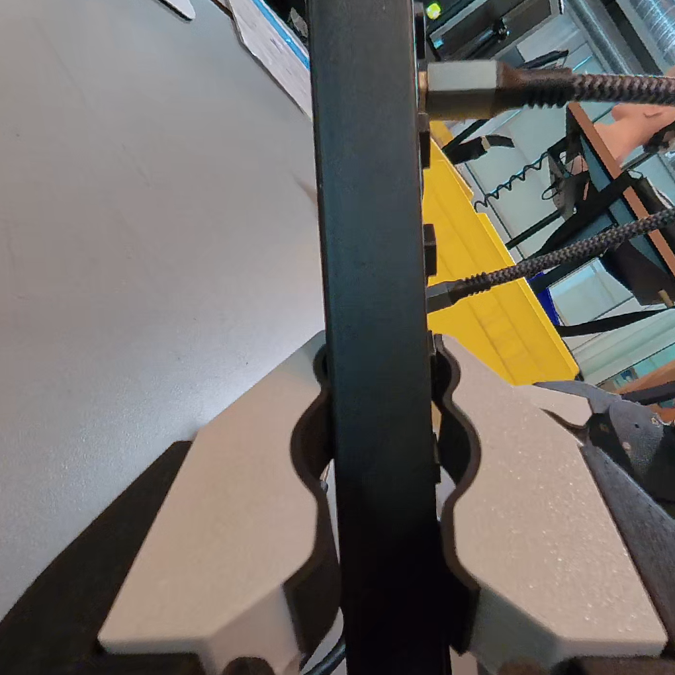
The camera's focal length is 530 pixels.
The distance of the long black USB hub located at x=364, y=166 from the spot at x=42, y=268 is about 12.1 cm.
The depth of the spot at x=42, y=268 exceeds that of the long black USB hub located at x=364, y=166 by 7.4 cm.
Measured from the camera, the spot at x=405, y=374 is 10.2 cm away.
